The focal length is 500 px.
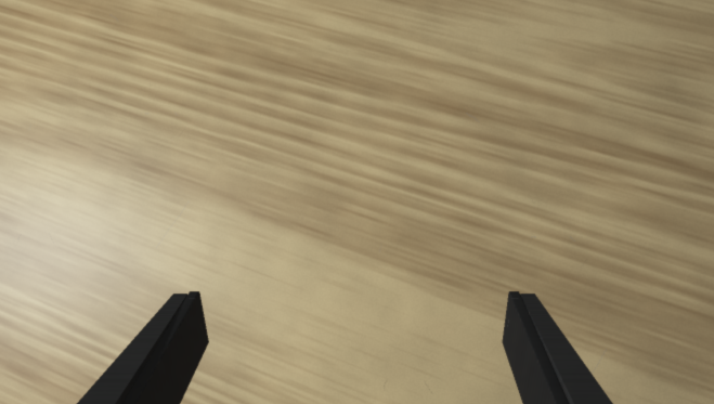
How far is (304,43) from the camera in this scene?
0.304 m

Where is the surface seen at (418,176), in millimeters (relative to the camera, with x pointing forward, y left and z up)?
(274, -34, 14)

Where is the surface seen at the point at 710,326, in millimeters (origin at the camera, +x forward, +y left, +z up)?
(232, -169, -60)

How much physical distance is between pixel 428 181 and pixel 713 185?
14.2cm

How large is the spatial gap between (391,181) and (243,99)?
0.104 meters

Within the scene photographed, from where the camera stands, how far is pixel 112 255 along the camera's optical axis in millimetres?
300

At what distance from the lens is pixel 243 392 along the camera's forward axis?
26.9 centimetres

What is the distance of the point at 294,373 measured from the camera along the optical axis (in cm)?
26.5

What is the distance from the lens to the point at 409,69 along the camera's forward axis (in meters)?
0.288

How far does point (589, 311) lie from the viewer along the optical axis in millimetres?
244

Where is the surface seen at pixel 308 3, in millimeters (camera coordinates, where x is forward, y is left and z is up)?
(309, 29, 120)

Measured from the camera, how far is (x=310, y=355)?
26.6 cm

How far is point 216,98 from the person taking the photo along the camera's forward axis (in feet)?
1.009

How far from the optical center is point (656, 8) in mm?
268

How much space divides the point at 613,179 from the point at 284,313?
188mm
